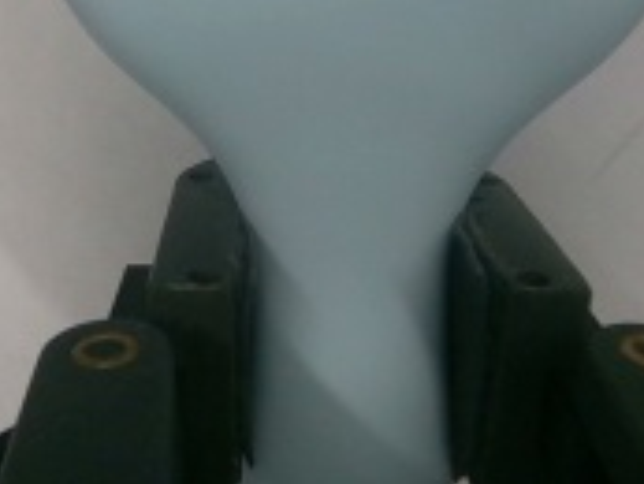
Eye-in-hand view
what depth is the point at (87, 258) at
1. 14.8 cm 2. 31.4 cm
1
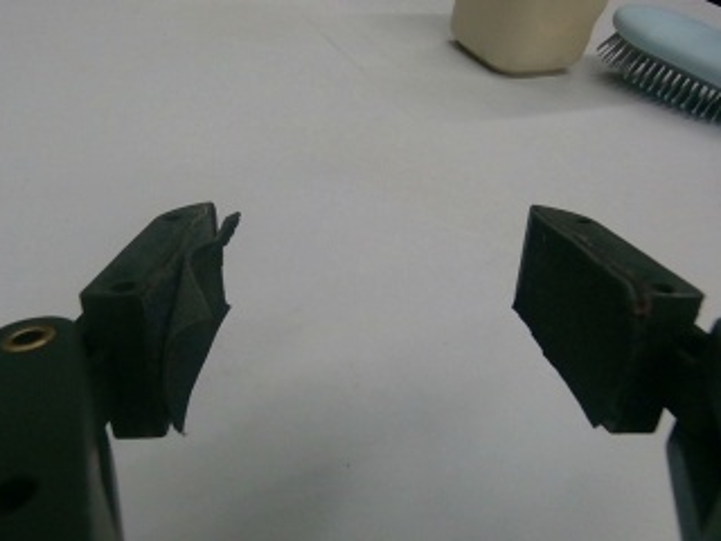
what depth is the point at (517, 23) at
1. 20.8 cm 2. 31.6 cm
2
